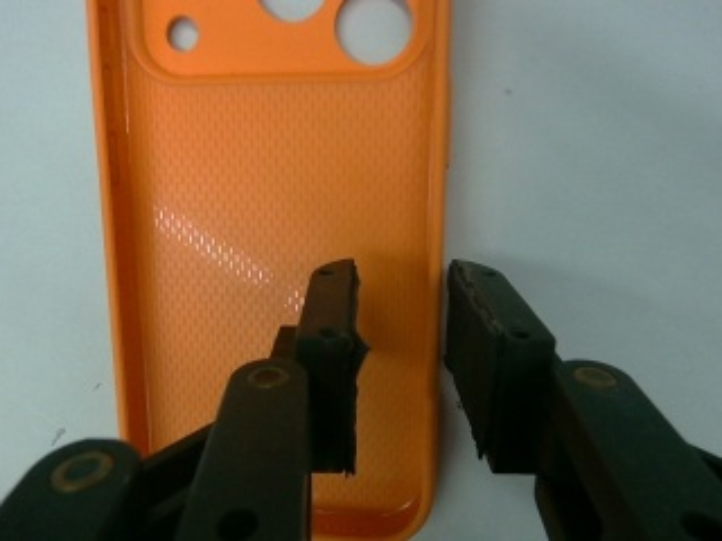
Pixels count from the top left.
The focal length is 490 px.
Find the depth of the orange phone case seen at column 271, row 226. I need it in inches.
Roughly 4.5 inches
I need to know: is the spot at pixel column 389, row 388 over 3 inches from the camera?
Yes
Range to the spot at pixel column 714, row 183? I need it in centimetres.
Roughly 10.2 centimetres
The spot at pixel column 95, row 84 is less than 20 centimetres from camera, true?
Yes
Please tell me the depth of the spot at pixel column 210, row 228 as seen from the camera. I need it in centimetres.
Roughly 11.6 centimetres
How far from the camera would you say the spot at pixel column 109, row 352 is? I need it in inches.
Roughly 4.8 inches
